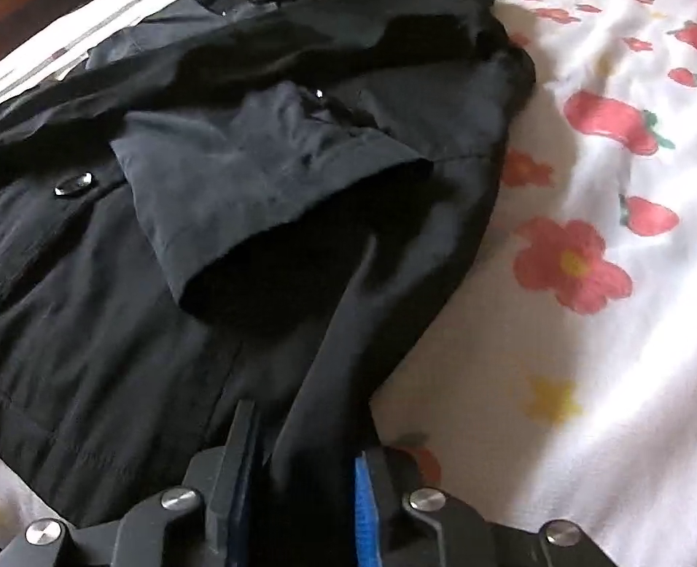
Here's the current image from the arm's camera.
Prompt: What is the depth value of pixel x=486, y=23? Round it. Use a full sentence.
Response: From where the picture was taken, pixel x=486, y=23 is about 11in away.

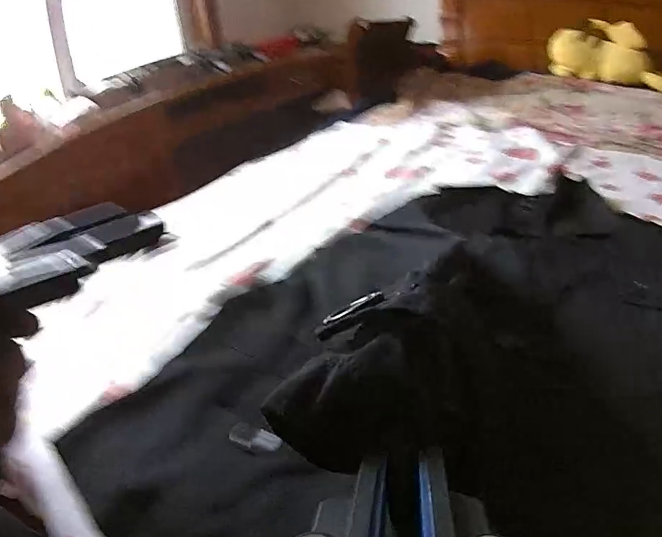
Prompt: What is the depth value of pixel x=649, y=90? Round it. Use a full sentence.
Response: From where the picture was taken, pixel x=649, y=90 is about 46in away.

